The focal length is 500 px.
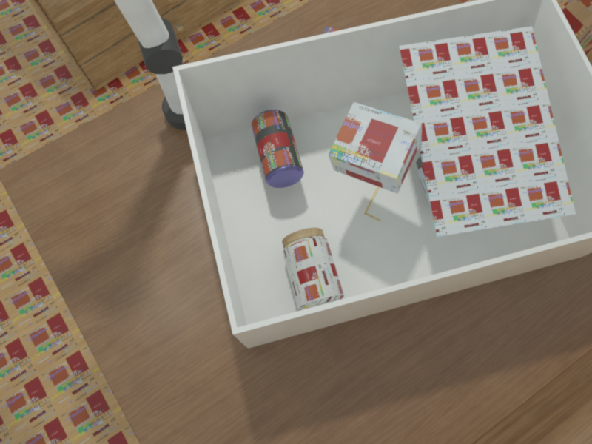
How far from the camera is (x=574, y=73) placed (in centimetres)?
77.1

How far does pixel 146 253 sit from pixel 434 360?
52.1cm

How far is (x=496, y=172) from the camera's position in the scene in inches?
29.24

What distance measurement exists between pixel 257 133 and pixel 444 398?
531mm

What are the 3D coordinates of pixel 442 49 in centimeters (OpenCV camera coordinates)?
(22.5, -26.4, 76.5)

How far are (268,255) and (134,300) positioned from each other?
9.44 inches

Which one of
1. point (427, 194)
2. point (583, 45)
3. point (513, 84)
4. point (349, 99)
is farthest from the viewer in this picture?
point (583, 45)

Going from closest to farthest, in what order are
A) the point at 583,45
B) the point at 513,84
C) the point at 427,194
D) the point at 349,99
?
1. the point at 513,84
2. the point at 427,194
3. the point at 349,99
4. the point at 583,45

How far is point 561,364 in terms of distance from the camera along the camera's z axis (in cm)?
81.9

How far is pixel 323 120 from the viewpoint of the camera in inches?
37.63

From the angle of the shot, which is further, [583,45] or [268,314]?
[583,45]

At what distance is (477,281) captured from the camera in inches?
31.42

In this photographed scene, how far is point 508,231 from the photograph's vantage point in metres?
0.888

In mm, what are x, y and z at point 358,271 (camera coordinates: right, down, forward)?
(108, 86, 862)

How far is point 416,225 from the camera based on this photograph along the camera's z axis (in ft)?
2.920

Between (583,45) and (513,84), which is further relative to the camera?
(583,45)

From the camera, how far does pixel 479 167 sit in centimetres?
74.3

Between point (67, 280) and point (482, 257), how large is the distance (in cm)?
71.9

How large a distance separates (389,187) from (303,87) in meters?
0.264

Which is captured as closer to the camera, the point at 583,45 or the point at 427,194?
the point at 427,194

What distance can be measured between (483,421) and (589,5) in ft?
5.143

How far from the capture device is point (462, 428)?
78.7cm

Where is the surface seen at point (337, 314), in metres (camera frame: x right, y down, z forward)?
(0.058, 0.130, 0.704)
